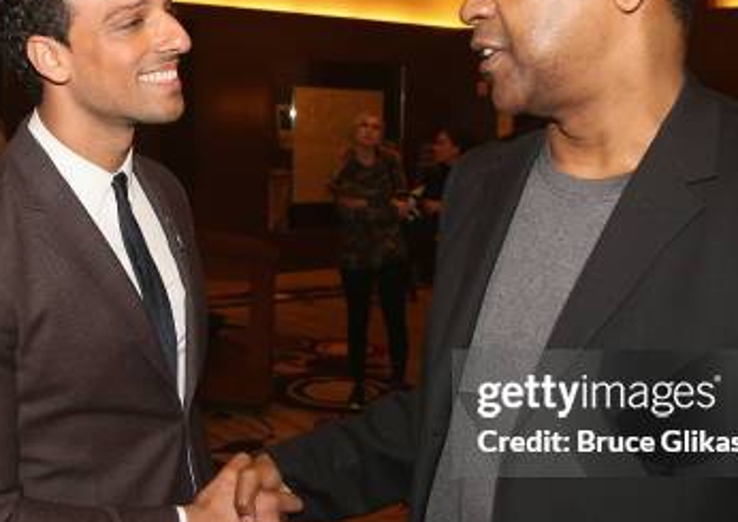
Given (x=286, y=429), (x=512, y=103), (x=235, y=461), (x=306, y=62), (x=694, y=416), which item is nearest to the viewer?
(x=694, y=416)

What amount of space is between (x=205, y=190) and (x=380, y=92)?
108 inches

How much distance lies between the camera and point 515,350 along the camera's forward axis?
146cm

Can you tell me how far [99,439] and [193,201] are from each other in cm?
956

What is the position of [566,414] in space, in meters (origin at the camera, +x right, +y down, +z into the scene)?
(0.26, 0.20, 1.32)

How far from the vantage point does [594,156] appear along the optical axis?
150 cm

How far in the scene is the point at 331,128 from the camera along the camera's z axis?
12191 millimetres

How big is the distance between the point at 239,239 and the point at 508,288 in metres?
4.95

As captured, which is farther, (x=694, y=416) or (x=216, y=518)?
(x=216, y=518)

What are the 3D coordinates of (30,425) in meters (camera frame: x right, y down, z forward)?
(-0.58, 0.28, 1.68)

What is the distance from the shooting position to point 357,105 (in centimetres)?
1246

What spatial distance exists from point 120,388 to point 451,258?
623 millimetres

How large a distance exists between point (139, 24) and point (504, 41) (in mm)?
784

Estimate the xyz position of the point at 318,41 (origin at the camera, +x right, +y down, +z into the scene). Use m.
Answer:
(-0.60, -2.63, 11.97)

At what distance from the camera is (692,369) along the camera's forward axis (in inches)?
49.8

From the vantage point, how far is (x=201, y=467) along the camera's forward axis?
206cm

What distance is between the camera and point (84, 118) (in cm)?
189

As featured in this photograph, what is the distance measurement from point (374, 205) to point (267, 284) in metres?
0.86

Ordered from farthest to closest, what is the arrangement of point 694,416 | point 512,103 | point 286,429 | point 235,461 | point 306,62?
point 306,62 → point 286,429 → point 235,461 → point 512,103 → point 694,416

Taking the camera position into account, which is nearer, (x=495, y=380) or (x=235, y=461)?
(x=495, y=380)

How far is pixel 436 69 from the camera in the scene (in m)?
13.1

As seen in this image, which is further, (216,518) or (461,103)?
(461,103)

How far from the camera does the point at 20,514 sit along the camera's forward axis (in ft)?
5.14
